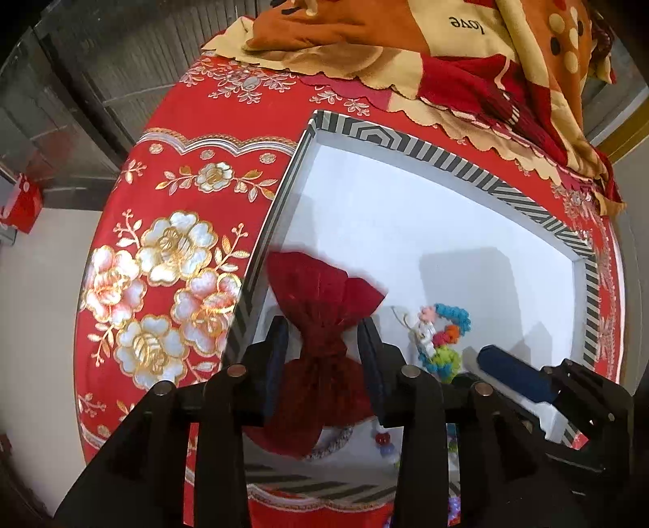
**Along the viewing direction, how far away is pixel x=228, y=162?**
174 mm.

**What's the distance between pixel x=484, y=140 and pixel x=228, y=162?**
255 mm.

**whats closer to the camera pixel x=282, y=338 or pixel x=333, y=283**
Pixel x=282, y=338.

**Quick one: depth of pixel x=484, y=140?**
203 mm.

